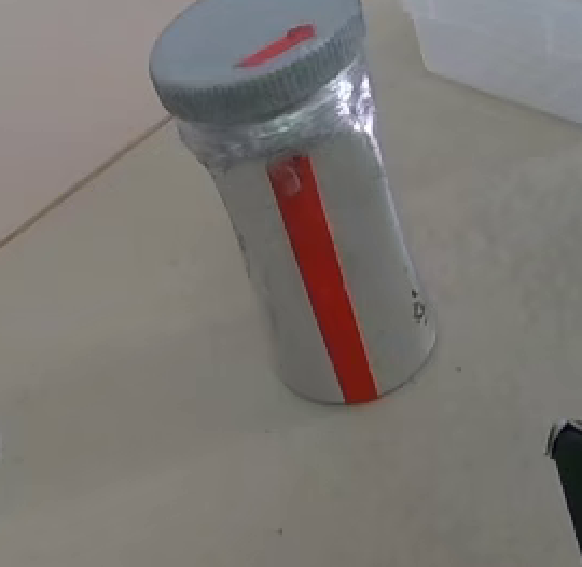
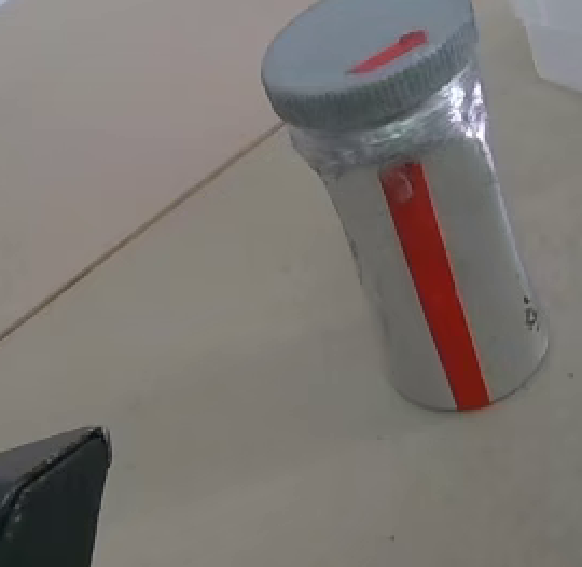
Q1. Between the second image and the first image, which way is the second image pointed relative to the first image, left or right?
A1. Left.

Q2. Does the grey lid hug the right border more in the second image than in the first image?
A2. Yes.

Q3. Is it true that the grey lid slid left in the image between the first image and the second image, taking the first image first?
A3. No.

